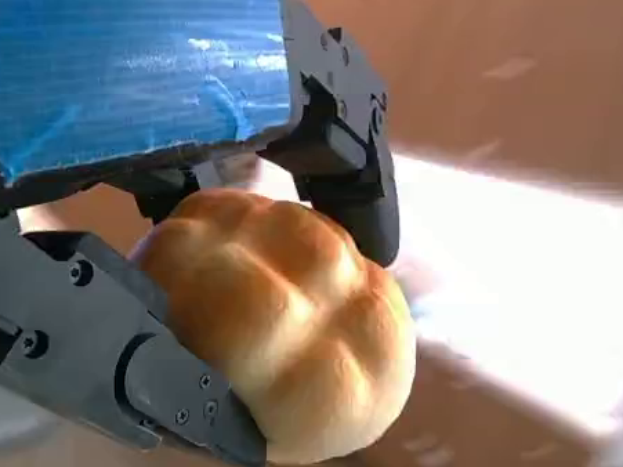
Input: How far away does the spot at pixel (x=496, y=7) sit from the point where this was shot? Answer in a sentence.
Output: From the viewpoint of this photo, the spot at pixel (x=496, y=7) is 2.02 meters away.
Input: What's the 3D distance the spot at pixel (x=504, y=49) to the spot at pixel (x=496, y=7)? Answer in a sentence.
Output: The spot at pixel (x=504, y=49) and the spot at pixel (x=496, y=7) are 0.19 meters apart.
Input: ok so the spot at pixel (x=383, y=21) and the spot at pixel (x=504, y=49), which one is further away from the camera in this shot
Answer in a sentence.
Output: Of the spot at pixel (x=383, y=21) and the spot at pixel (x=504, y=49), the more distant from the viewpoint is the spot at pixel (x=383, y=21).
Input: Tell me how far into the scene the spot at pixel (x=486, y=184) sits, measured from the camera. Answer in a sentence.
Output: The spot at pixel (x=486, y=184) appears at a camera distance of 2.01 meters.
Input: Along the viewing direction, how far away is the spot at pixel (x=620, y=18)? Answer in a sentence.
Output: The spot at pixel (x=620, y=18) lies at roughly 1.69 meters from the camera.
